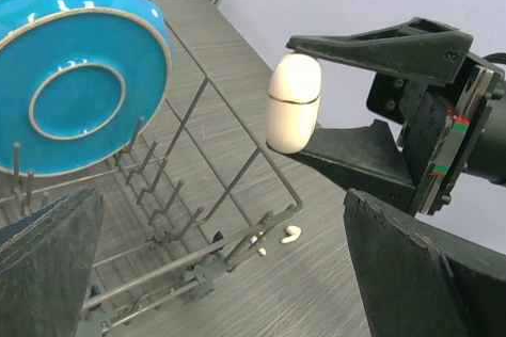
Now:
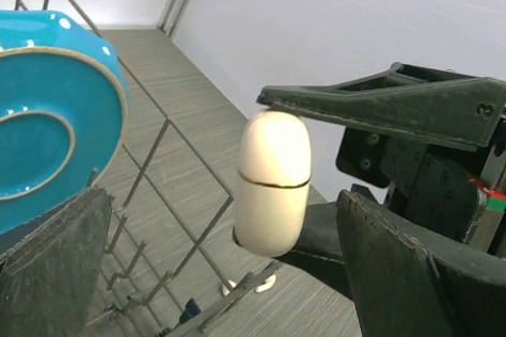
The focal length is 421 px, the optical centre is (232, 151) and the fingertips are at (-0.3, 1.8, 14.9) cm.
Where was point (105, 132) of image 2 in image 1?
[151, 86]
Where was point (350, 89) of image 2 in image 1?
[362, 38]
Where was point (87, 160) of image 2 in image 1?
[135, 110]
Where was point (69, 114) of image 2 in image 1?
[121, 68]
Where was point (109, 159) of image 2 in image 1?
[154, 111]
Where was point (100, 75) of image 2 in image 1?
[149, 34]
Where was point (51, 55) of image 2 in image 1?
[108, 15]
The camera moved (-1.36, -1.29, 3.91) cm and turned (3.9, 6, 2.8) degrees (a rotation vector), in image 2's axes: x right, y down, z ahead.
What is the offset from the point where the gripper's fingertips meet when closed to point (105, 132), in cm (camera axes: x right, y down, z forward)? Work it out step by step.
Same point in image 1: (151, 86)
Lens distortion: small
Without the rotation = (151, 86) rotated by (-3.9, -6, -2.8) degrees = (103, 119)
Disparity in y = 119 − 132 = -13 px
Pixels from centre = 119 − 151 = -32 px
Depth = (focal length × move down − pixels from centre × move ahead) ÷ disparity = (421 × (-1.29) − (-32) × 3.91) ÷ (-13) = (-543.09 − (-125.12)) ÷ (-13) = -417.97 ÷ (-13) = 32.2 cm
Right of the camera = (x − centre x) × depth ÷ focal length = (105 − 232) × 32.2 ÷ 421 = -9.7 cm
Down from the camera = (y − centre y) × depth ÷ focal length = (132 − 151) × 32.2 ÷ 421 = -1.5 cm
Offset = (right, down, depth) − fingertips = (-9.7, -1.5, 32.2) − (-0.3, 1.8, 14.9) = (-9.4, -3.3, 17.3) cm
Between the fingers? no
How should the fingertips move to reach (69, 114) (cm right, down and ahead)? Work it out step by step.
Same point in image 1: (121, 68)
Lens distortion: small
Without the rotation = (121, 68) rotated by (-3.9, -6, -2.8) degrees = (70, 102)
Disparity in y = 102 − 114 = -12 px
Pixels from centre = 102 − 151 = -49 px
Depth = (focal length × move down − pixels from centre × move ahead) ÷ disparity = (421 × (-1.29) − (-49) × 3.91) ÷ (-12) = (-543.09 − (-191.59)) ÷ (-12) = -351.5 ÷ (-12) = 29.3 cm
Right of the camera = (x − centre x) × depth ÷ focal length = (69 − 232) × 29.3 ÷ 421 = -11.3 cm
Down from the camera = (y − centre y) × depth ÷ focal length = (114 − 151) × 29.3 ÷ 421 = -2.6 cm
Offset = (right, down, depth) − fingertips = (-11.3, -2.6, 29.3) − (-0.3, 1.8, 14.9) = (-11.0, -4.4, 14.4) cm
Between the fingers? no
